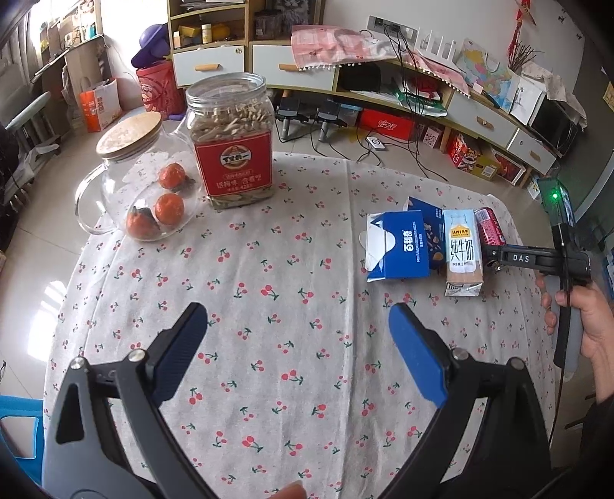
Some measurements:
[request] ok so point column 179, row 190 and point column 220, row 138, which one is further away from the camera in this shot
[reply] point column 179, row 190
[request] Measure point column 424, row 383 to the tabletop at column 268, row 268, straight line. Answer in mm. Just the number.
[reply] 195
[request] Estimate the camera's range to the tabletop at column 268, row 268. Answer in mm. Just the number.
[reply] 243
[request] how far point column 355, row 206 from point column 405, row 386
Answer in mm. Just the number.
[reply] 225
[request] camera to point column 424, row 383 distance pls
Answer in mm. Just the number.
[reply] 67
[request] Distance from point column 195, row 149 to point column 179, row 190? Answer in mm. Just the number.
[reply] 111
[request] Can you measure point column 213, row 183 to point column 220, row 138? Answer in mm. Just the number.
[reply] 61
